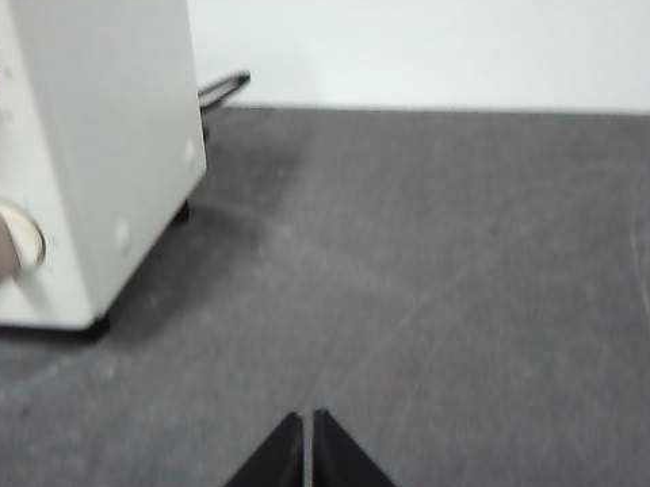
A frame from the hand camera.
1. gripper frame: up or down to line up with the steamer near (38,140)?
Up.
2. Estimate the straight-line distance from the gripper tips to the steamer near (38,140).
Roughly 19.8 centimetres.
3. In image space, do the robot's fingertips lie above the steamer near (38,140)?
No.
